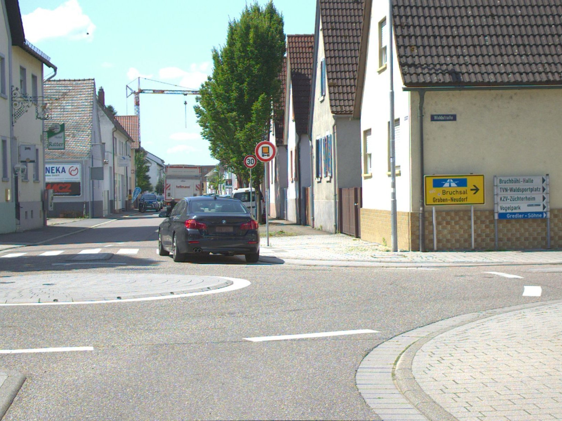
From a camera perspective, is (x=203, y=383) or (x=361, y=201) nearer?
(x=203, y=383)

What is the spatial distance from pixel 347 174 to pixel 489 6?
42.8 ft

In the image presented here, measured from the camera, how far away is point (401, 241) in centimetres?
2768

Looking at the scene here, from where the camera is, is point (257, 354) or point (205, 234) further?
point (205, 234)

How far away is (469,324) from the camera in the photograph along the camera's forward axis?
1321cm

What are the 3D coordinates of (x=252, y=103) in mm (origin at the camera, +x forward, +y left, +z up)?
(54177, 1309, 4778)

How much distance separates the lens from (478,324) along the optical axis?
511 inches

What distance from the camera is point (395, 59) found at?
32.1 meters

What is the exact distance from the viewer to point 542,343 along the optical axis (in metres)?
11.2

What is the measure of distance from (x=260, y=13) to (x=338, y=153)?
13.3 meters

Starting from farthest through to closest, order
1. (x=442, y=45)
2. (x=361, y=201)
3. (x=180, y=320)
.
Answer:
1. (x=361, y=201)
2. (x=442, y=45)
3. (x=180, y=320)

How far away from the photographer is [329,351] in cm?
1122

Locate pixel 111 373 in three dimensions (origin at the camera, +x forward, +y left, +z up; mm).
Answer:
(9903, 1395, -1334)

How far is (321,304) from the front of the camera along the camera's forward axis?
15.3 m

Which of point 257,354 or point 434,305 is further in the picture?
point 434,305

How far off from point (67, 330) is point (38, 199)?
139 ft

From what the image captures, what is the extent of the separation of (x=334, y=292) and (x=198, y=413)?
891 centimetres

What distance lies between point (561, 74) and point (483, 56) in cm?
183

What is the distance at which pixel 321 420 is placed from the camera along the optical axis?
7.98 metres

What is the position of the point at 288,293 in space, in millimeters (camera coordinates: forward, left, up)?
(16749, -108, -1152)

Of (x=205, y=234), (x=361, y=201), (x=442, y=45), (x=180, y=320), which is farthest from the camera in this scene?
(x=361, y=201)

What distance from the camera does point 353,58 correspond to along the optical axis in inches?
1684

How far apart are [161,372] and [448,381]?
2.39 meters
